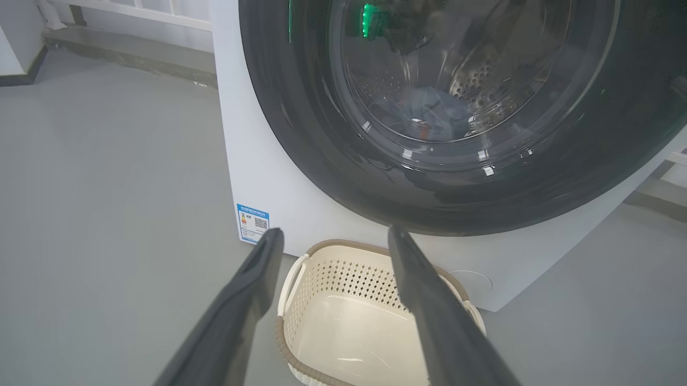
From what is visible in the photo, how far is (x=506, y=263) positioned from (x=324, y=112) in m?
0.396

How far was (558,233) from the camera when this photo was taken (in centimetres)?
38.8

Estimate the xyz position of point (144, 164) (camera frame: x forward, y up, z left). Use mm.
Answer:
(701, 63, 544)

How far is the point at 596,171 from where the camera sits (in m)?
0.280

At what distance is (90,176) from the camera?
643mm

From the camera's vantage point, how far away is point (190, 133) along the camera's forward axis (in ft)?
2.670

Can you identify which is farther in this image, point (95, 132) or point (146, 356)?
point (95, 132)

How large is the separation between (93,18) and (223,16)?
1.393m

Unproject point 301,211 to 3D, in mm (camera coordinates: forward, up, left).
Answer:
(470, -44, 76)

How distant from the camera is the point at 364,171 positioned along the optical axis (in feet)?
1.190

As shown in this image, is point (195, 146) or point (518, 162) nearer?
point (518, 162)

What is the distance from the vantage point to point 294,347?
431 millimetres

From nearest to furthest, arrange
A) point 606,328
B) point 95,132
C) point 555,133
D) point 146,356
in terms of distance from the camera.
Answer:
point 555,133 → point 146,356 → point 606,328 → point 95,132

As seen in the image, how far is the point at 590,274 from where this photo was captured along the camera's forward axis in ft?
2.301

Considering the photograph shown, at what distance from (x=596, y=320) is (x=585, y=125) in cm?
58.9

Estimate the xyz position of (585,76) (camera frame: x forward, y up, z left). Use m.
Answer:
(0.276, 0.122, -0.266)

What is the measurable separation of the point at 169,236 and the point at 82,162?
0.378 metres

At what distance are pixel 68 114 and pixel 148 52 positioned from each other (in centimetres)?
41.7

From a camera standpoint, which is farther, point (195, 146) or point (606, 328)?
point (195, 146)

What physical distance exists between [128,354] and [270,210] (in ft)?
1.014

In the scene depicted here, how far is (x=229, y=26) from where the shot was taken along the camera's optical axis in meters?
0.311

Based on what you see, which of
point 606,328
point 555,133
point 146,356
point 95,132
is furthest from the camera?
point 95,132

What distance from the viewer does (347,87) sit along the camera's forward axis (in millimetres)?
350
